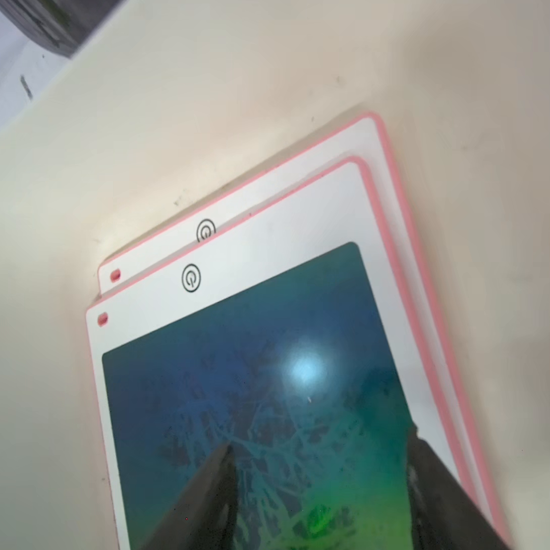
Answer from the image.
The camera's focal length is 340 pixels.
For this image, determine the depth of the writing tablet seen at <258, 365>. 16.2 cm.
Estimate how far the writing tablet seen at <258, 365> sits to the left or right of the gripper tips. Left by 2.9 cm.
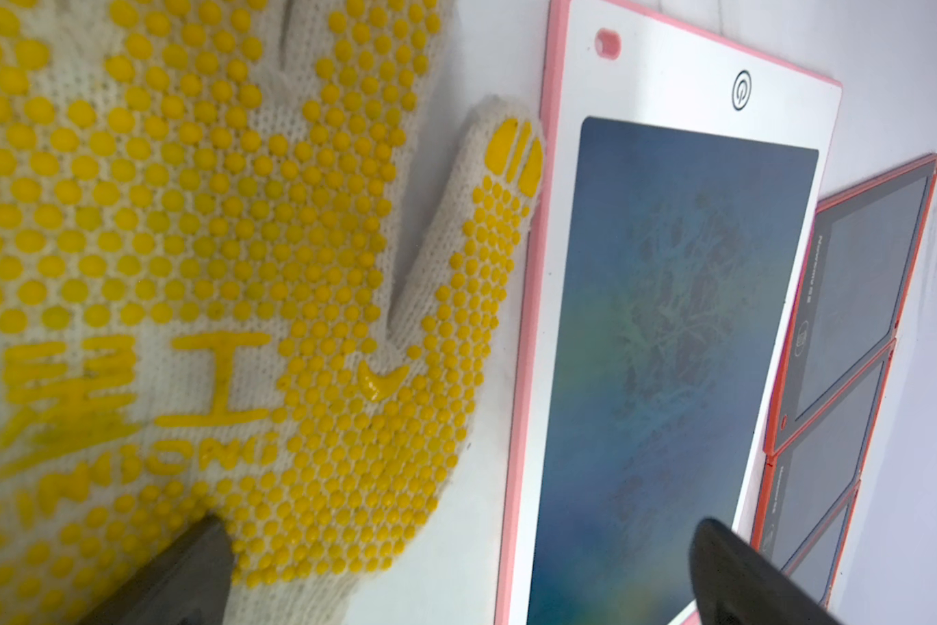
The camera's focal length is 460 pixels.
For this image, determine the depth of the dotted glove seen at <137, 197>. 6.7 cm.
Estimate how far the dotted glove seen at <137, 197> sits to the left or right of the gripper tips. Left by 4.8 cm.
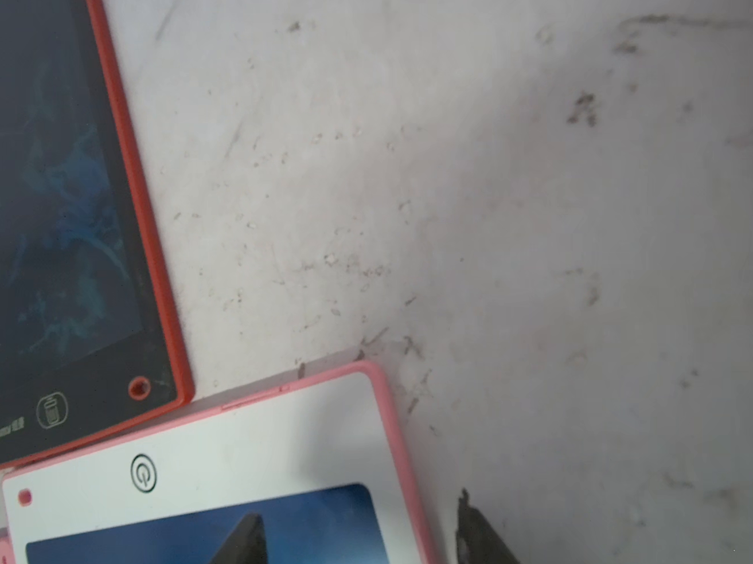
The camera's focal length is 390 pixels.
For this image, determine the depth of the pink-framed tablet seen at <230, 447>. 12.8 cm.
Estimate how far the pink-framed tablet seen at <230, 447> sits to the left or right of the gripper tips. Left by 4.3 cm.
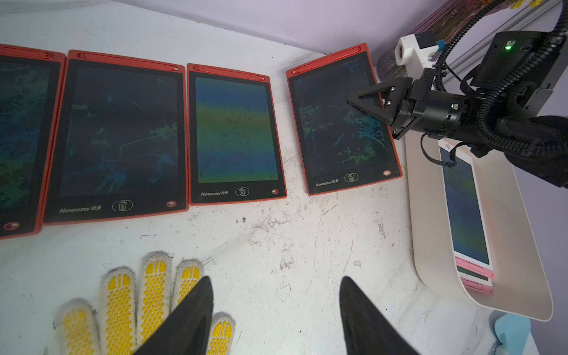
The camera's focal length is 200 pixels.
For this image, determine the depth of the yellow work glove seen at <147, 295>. 21.9 cm.
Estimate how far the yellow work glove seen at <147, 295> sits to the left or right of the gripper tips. Left by 14.6 cm.
